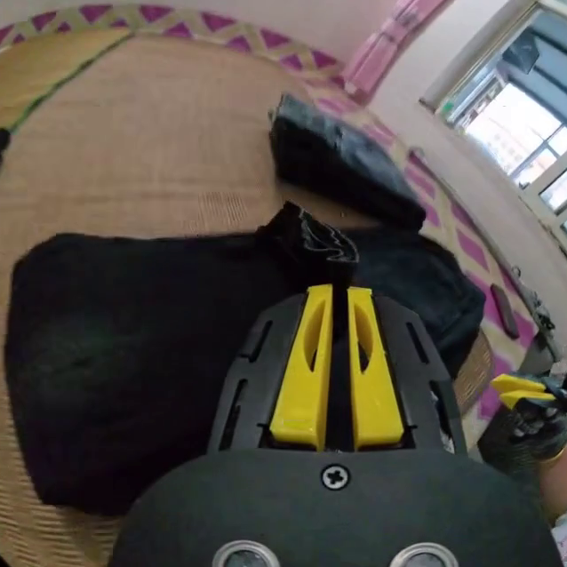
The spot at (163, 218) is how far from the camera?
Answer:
31.6 centimetres
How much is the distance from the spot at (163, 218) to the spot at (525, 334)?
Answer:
104.7 centimetres
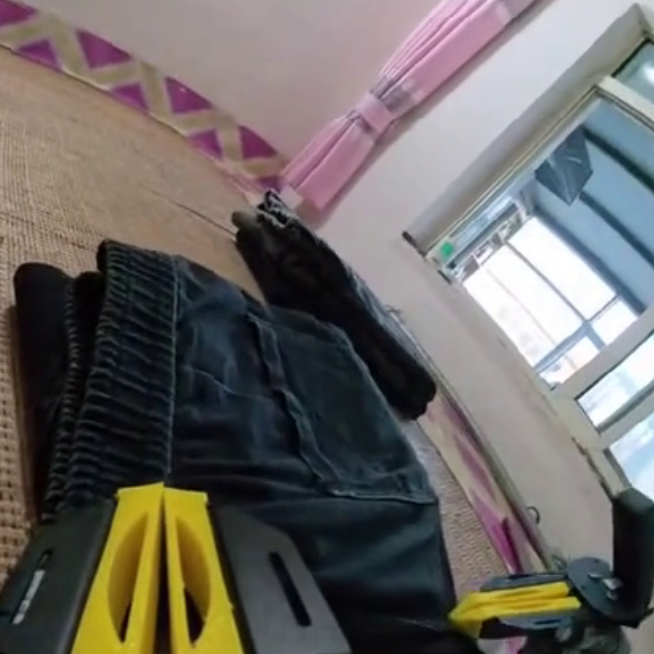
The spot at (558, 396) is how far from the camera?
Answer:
147.7 centimetres
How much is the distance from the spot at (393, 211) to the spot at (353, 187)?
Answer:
26.1 centimetres
